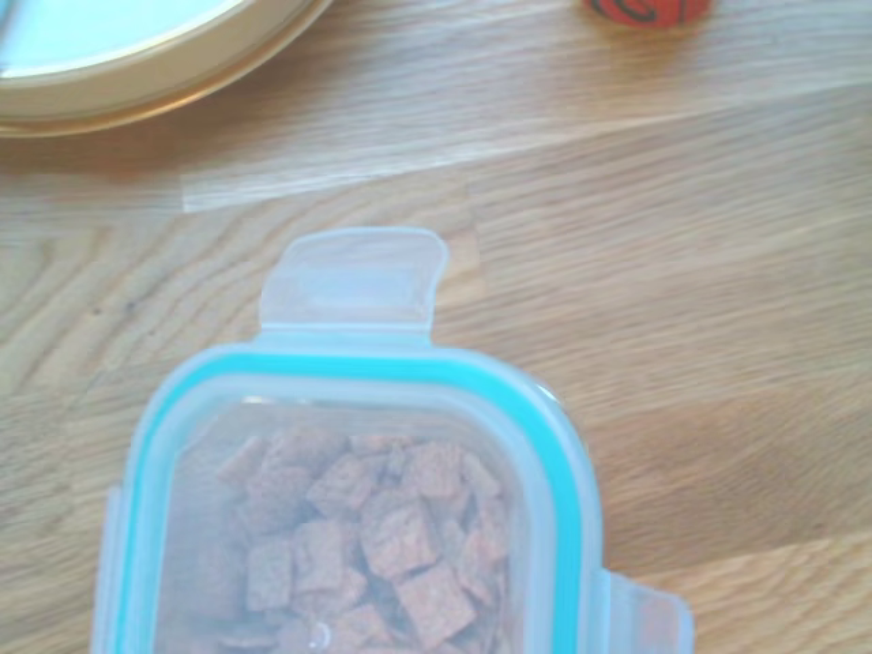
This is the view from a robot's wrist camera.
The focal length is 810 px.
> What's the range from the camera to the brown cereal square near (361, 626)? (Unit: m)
about 0.245 m
